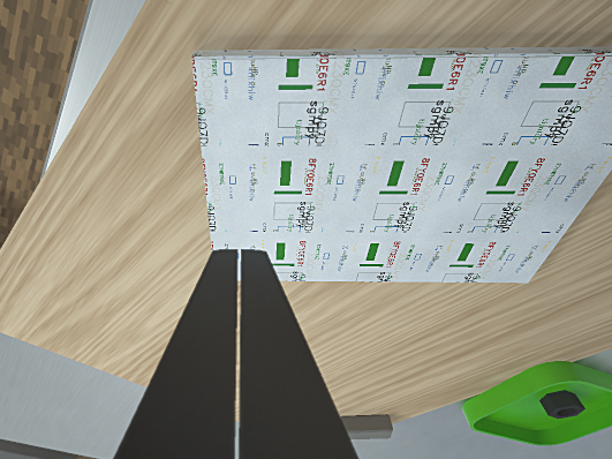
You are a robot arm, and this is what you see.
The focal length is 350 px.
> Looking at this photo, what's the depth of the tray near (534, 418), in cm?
41.9 centimetres
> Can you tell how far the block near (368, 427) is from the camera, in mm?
389 millimetres
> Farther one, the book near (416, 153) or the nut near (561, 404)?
the nut
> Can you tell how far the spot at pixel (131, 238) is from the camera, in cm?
20.4 centimetres
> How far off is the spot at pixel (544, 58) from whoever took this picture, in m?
0.157 metres
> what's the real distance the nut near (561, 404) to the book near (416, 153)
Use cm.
32.4 centimetres
